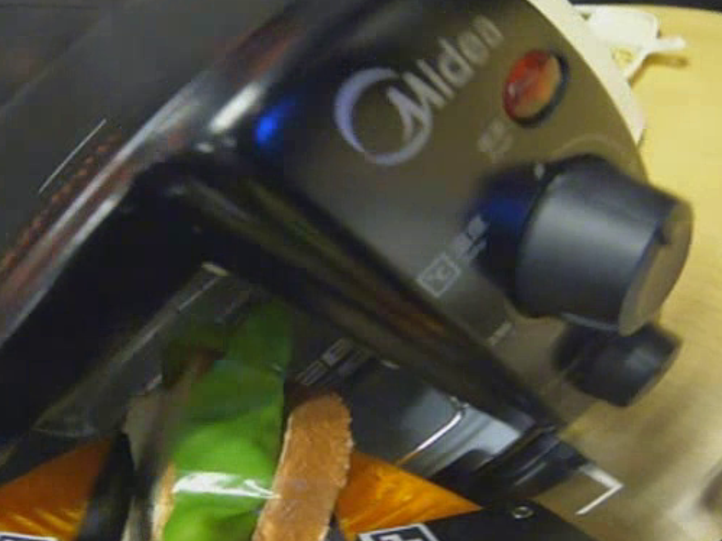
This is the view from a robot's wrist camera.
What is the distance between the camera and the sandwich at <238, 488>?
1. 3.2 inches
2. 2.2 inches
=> 1.
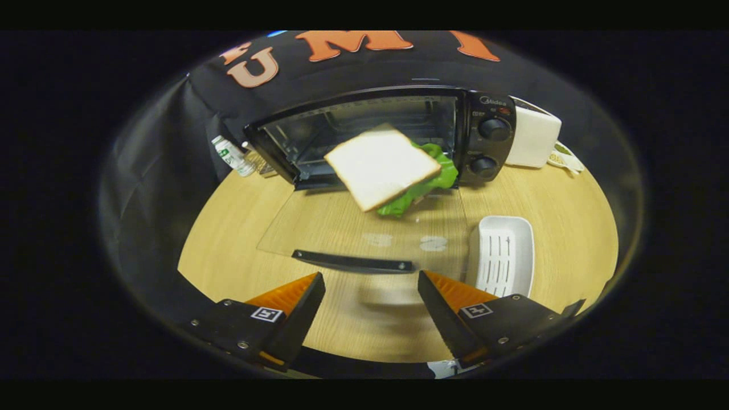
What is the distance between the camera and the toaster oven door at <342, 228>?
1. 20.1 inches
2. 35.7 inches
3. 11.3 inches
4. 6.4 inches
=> 3.
